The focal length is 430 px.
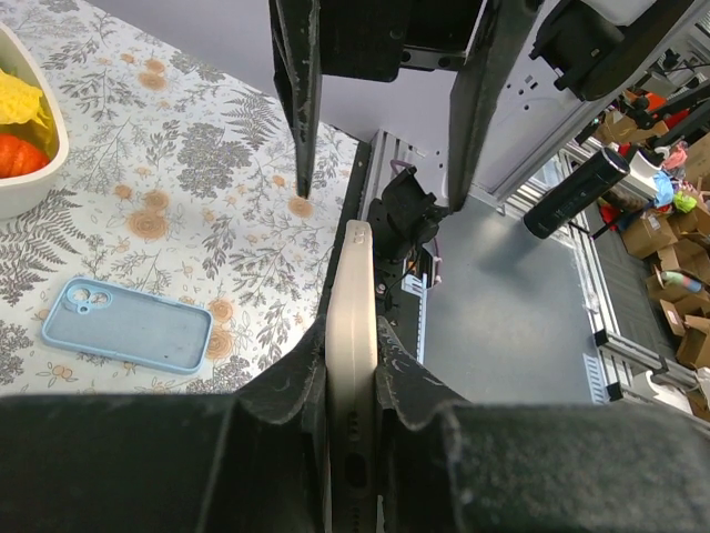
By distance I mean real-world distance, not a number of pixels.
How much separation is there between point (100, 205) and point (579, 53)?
0.56m

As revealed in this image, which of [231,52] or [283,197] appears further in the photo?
[231,52]

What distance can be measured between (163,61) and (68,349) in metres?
0.51

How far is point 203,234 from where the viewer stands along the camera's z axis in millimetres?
555

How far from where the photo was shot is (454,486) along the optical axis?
37mm

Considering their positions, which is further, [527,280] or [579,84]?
[527,280]

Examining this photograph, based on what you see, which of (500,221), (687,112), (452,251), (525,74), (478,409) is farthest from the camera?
(687,112)

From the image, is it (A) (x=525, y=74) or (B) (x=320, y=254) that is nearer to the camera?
(A) (x=525, y=74)

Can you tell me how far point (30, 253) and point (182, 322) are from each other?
6.65 inches

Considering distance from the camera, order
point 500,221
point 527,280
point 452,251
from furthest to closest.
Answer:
1. point 500,221
2. point 527,280
3. point 452,251

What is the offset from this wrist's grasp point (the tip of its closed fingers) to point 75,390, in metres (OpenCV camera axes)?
(-0.260, 0.092, 0.250)

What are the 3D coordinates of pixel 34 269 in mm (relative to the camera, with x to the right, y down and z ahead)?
(-332, -1, 441)

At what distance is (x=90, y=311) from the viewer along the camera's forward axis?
440mm

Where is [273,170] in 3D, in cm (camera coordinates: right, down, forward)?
(-13.0, -15.7, 67.7)

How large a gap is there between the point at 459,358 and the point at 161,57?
2.221 feet

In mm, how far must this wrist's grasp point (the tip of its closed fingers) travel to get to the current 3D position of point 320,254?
482

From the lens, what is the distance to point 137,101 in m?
0.63

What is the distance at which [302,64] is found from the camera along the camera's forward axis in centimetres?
15.9

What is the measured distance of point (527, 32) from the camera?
6.22 inches

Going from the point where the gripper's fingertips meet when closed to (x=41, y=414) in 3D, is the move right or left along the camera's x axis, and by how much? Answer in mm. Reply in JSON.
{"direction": "left", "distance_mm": 23}

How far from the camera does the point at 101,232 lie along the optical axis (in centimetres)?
49.5

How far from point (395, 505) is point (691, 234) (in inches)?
146.54

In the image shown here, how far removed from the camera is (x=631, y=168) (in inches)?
50.50

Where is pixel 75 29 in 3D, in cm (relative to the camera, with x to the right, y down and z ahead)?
(-42.8, -36.8, 65.3)

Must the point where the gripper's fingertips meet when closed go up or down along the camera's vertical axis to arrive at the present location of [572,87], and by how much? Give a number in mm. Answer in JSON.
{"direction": "up", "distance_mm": 210}

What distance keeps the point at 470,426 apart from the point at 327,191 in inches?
27.22

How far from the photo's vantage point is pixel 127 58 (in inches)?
26.29
